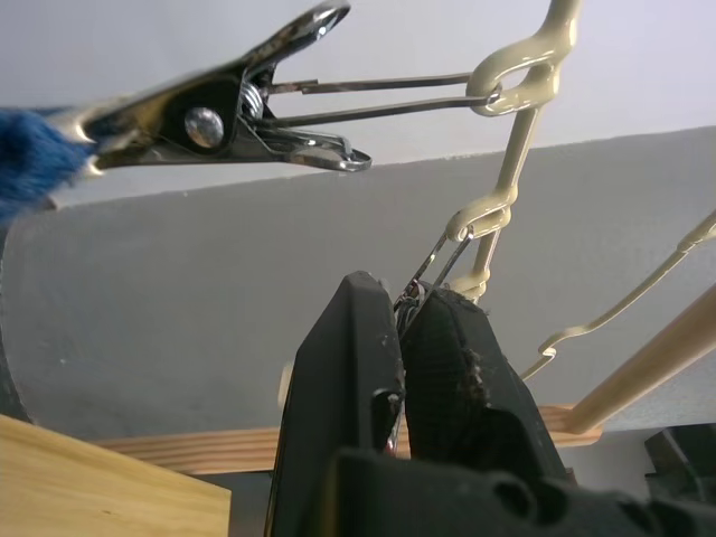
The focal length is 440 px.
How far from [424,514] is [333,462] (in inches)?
0.46

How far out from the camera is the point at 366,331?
7.0cm

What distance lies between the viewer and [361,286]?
81 millimetres

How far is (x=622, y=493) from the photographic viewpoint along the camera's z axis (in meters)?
0.055

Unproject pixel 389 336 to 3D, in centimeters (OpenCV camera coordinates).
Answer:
(0.5, 1.1, 7.1)

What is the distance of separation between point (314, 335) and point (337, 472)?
3.5 cm

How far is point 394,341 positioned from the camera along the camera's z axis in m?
0.070

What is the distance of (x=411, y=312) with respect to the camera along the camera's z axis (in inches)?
3.57

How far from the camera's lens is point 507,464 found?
0.209 feet

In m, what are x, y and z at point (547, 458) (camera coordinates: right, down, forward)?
(0.027, 0.027, 0.062)

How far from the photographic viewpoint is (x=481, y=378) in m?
0.068

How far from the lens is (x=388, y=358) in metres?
0.067

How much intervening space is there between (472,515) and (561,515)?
0.033ft

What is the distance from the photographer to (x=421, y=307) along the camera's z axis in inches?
3.48

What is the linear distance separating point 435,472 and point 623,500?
26mm

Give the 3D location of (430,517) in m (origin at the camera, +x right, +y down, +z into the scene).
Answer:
(0.008, 0.026, 0.045)
